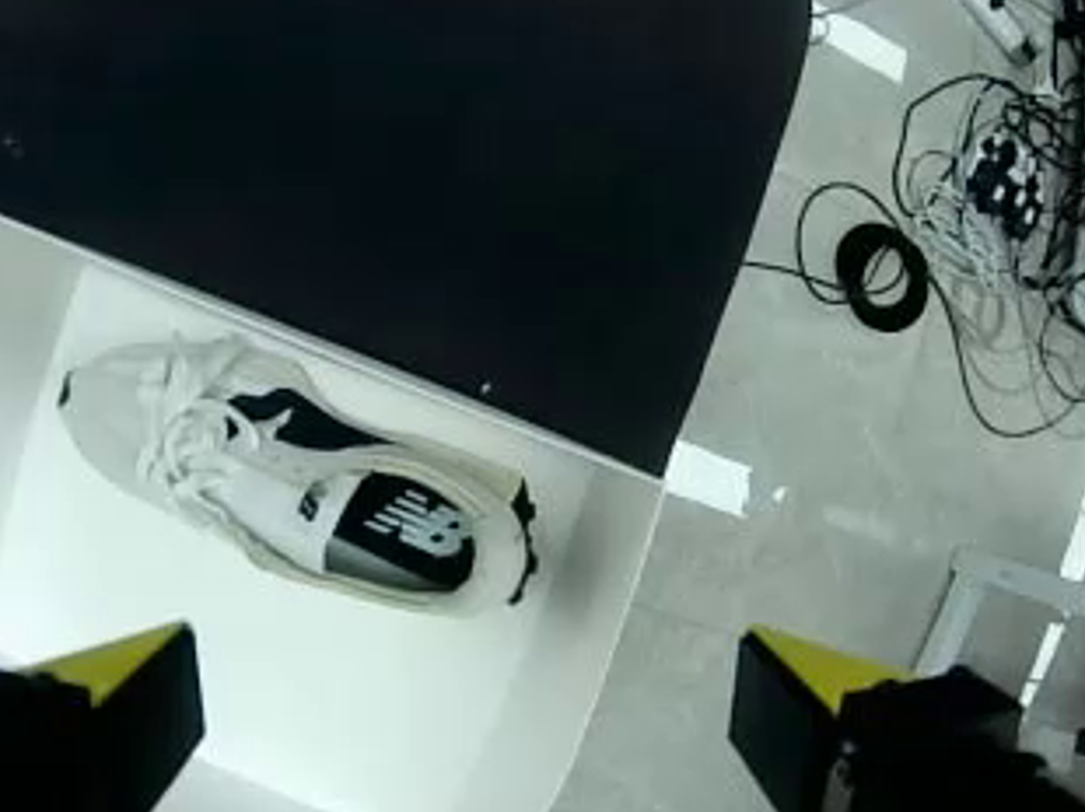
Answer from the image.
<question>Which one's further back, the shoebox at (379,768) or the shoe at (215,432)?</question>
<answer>the shoebox</answer>
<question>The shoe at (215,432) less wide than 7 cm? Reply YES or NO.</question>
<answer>NO</answer>
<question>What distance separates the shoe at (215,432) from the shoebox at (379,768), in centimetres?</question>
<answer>25.1 cm</answer>
